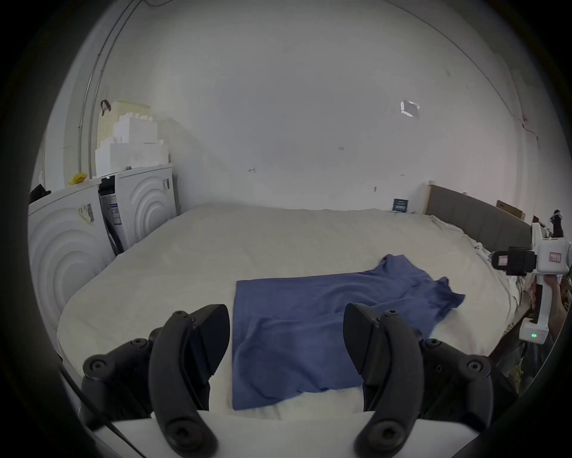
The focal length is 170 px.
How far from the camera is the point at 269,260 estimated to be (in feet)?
1.82

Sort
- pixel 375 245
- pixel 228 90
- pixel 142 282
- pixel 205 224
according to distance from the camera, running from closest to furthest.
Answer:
pixel 142 282, pixel 375 245, pixel 205 224, pixel 228 90

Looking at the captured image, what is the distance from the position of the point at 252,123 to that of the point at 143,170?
78.4 centimetres

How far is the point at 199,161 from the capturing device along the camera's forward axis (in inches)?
43.90

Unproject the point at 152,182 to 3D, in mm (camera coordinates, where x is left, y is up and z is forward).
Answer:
(820, 286, 803)

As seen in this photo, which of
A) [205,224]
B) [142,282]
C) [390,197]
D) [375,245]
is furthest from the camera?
[390,197]

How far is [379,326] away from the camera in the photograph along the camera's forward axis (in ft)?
0.22

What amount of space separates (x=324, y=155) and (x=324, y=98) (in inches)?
17.63

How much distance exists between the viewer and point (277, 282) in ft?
1.48

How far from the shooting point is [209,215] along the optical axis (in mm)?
931

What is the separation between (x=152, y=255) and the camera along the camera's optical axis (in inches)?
19.74

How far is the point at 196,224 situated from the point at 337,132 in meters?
1.12

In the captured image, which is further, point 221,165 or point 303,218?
point 221,165

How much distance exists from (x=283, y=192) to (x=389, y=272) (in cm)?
93.6

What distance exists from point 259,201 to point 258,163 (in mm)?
283

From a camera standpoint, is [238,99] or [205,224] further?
[238,99]

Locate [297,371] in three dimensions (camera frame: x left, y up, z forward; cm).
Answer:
(-1.9, -24.5, 22.4)

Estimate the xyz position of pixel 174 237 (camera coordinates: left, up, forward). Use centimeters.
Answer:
(49.7, -3.7, 64.6)

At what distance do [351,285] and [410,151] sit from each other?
142.0 centimetres

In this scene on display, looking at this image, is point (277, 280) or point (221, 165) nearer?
point (277, 280)

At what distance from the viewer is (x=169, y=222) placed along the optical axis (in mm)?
794

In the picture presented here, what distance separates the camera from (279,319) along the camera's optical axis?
0.34m

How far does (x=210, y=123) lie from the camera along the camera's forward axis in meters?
1.01
